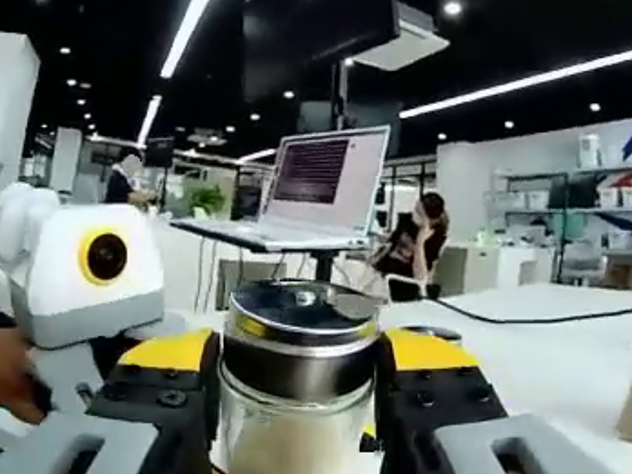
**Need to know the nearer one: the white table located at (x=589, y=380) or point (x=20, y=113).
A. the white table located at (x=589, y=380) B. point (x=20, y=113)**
A

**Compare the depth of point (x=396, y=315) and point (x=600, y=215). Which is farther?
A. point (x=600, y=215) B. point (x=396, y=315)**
A

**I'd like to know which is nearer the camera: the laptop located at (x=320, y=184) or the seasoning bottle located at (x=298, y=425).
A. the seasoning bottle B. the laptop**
A

